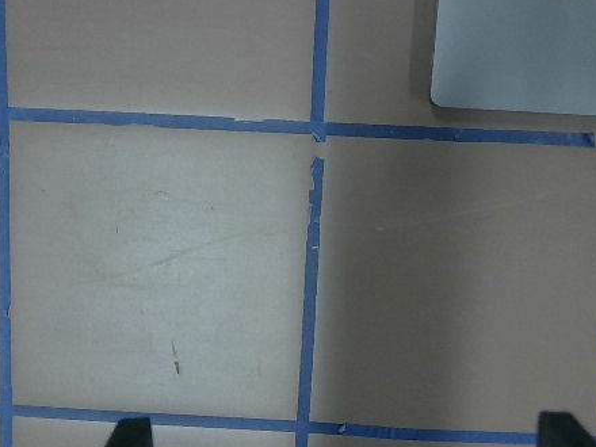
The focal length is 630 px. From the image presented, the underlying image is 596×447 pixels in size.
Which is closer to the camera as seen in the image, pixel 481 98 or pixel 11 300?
pixel 481 98

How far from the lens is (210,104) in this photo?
0.467 meters

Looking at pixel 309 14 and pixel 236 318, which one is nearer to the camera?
pixel 309 14

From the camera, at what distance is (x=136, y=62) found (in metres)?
0.463

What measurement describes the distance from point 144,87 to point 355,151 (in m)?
0.166

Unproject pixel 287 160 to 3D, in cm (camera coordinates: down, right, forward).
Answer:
(-4.8, -0.8, 47.4)

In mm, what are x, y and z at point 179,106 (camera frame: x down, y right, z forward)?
(-88, -89, 468)

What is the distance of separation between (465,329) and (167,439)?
0.256 meters

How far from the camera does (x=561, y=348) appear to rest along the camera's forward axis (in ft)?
1.627

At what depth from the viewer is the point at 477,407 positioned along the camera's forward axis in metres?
0.507

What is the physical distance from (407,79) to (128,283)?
0.873 ft

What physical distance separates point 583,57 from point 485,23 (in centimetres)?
7.5

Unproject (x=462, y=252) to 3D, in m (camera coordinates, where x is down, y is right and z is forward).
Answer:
(0.022, 0.126, 0.484)

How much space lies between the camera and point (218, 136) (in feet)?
1.546

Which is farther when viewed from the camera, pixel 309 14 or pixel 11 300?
pixel 11 300

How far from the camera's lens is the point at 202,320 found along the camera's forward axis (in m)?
0.499

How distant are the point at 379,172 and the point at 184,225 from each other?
0.509 feet

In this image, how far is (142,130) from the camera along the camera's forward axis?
1.549 feet

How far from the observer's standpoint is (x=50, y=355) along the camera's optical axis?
507mm

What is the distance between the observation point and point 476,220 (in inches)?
18.85

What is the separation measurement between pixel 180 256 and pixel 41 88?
6.49 inches
